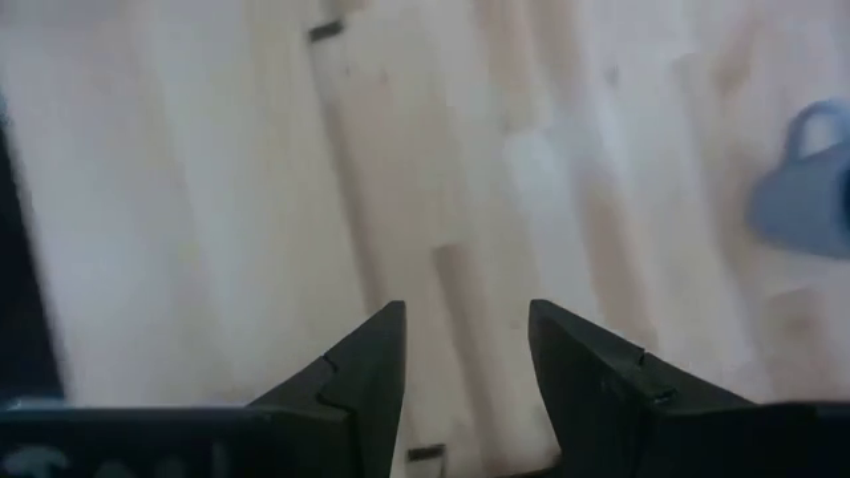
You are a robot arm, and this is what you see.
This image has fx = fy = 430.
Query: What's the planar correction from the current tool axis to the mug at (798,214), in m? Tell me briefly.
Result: The gripper should go 0.259m to the right and 0.035m down.
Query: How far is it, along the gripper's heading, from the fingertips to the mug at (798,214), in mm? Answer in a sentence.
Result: In the gripper's forward direction, the gap from the tips to the mug at (798,214) measures 200mm.
